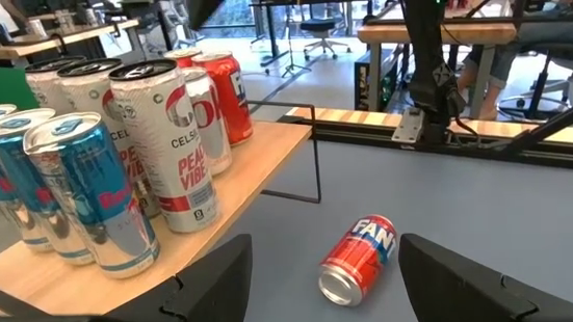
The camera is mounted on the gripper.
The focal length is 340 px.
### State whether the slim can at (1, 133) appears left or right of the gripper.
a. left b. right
a.

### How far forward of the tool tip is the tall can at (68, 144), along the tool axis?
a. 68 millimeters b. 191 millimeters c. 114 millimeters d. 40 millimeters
c.

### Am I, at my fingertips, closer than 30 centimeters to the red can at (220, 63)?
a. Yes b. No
b.

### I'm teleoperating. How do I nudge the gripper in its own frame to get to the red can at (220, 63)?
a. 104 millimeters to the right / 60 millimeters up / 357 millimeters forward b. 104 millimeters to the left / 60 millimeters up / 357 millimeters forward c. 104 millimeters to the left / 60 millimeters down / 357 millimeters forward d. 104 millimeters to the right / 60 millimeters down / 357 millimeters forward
b.

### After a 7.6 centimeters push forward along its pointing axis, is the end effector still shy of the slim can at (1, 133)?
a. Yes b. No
a.

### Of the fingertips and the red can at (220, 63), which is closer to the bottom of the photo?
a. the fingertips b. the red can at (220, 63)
a.

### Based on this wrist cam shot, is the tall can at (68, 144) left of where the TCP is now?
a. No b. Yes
b.

